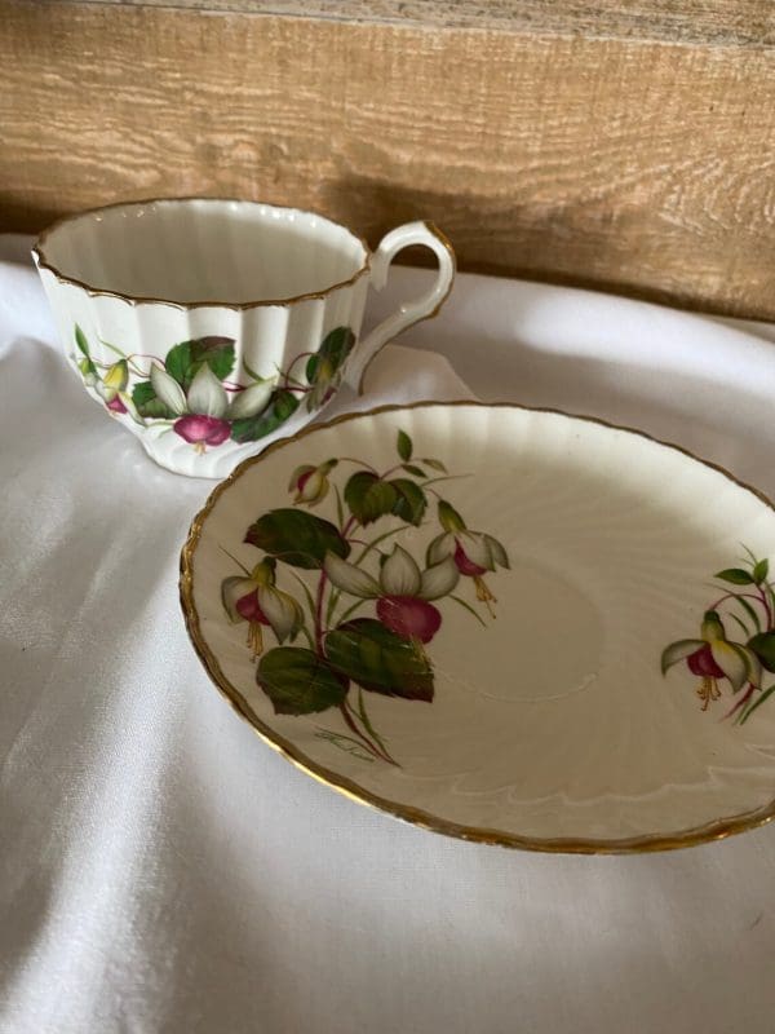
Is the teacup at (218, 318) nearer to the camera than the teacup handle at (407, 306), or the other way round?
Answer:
the teacup
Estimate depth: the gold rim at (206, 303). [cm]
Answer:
31.4cm
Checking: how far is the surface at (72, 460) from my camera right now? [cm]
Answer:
35.9cm
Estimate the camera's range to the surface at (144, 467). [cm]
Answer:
36.0cm
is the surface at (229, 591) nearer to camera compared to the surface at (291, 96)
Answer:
yes
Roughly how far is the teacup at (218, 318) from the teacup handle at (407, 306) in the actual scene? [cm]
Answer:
7.3cm
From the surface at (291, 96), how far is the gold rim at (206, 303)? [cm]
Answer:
10.4cm
